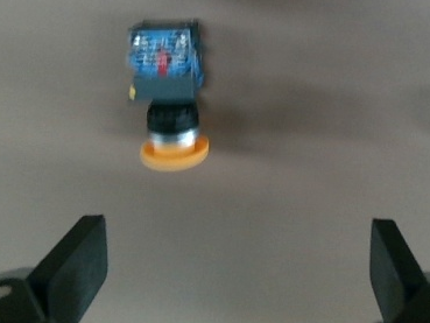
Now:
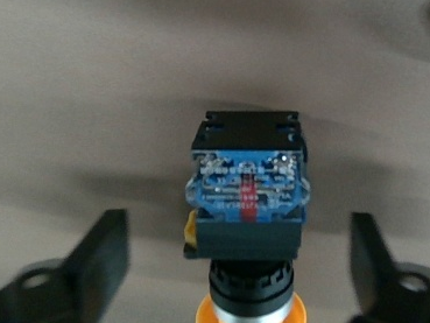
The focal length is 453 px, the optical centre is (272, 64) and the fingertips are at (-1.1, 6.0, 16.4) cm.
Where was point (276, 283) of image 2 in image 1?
[184, 115]
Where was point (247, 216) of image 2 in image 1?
[162, 73]
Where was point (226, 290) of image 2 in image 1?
[154, 120]
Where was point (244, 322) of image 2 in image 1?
[167, 138]
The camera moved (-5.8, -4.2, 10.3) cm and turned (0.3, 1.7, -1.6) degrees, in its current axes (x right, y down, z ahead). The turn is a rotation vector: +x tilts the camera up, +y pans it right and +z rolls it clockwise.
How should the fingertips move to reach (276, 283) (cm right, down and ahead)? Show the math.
In image 1: (184, 115)
Lens distortion: small
Without the rotation = (184, 115) rotated by (-0.3, -1.7, 1.6) degrees = (168, 115)
Parallax in y = 115 - 283 = -168 px
Pixels from centre = 115 - 64 = 51 px
Depth = (focal length * move down - pixels from centre * move ahead) / parallax = (453 * (-4.2) - 51 * 10.3) / (-168) = (-1902.6 - 525.3) / (-168) = -2427.9 / (-168) = 14.5 cm
Right of the camera = (x - centre x) * depth / focal length = (276 - 272) * 14.5 / 453 = 0.1 cm
Down from the camera = (y - centre y) * depth / focal length = (283 - 64) * 14.5 / 453 = 7.0 cm
Offset = (right, down, depth) - fingertips = (0.1, 7.0, 14.5) - (-1.1, 6.0, 16.4) = (1.2, 1.0, -1.9) cm
Is that point where the fingertips would close? yes
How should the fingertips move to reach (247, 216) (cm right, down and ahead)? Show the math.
In image 1: (162, 73)
Lens distortion: small
Without the rotation = (162, 73) rotated by (-0.3, -1.7, 1.6) degrees = (147, 72)
Parallax in y = 72 - 216 = -144 px
Pixels from centre = 72 - 64 = 8 px
Depth = (focal length * move down - pixels from centre * move ahead) / parallax = (453 * (-4.2) - 8 * 10.3) / (-144) = (-1902.6 - 82.4) / (-144) = -1985 / (-144) = 13.8 cm
Right of the camera = (x - centre x) * depth / focal length = (247 - 272) * 13.8 / 453 = -0.8 cm
Down from the camera = (y - centre y) * depth / focal length = (216 - 64) * 13.8 / 453 = 4.6 cm
Offset = (right, down, depth) - fingertips = (-0.8, 4.6, 13.8) - (-1.1, 6.0, 16.4) = (0.3, -1.4, -2.6) cm
Is that point where the fingertips would close? maybe
